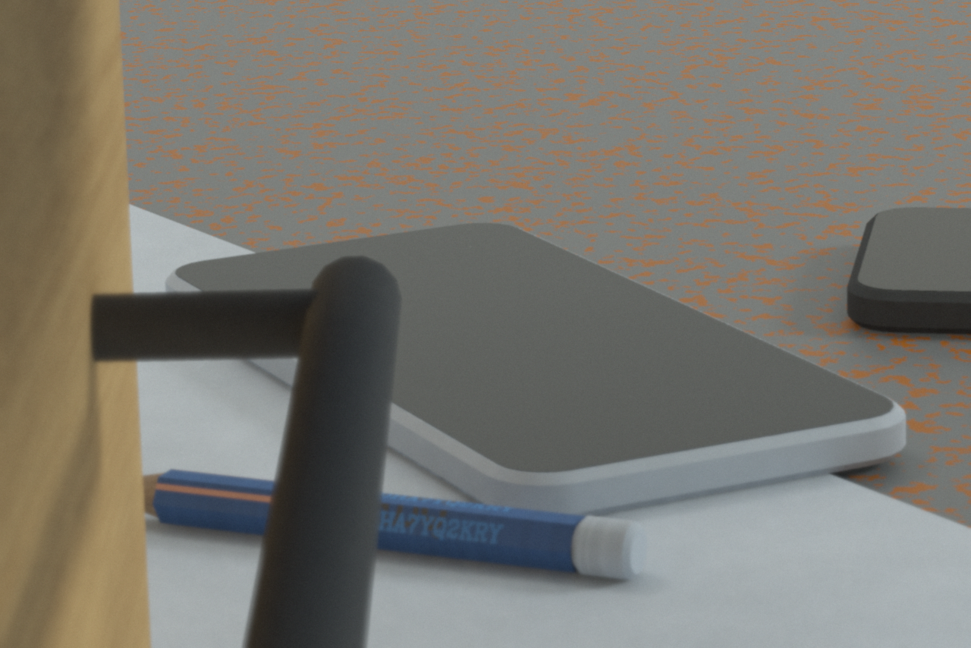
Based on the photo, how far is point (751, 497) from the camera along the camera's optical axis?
0.610 meters

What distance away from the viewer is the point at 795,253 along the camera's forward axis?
0.768 m

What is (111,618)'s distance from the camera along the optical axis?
1.472 feet

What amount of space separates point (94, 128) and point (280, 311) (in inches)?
1.27

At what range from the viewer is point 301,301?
43.4cm

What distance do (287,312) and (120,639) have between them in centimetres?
5.2

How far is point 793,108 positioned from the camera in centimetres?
90.3

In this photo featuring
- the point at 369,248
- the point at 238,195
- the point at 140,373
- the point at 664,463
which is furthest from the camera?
the point at 238,195

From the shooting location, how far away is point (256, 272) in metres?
0.725

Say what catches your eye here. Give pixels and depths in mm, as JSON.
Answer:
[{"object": "phone", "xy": [577, 377], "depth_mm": 650}]

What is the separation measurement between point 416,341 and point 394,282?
0.231m

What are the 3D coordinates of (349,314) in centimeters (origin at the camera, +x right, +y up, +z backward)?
(-1.5, 0.1, -42.0)

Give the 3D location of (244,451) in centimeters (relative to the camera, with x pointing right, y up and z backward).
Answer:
(-4.1, -2.2, -64.1)

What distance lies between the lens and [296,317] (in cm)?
43.3

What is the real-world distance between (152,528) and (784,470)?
10.3 cm

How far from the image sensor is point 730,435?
615 mm

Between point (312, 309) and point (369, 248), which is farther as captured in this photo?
point (369, 248)
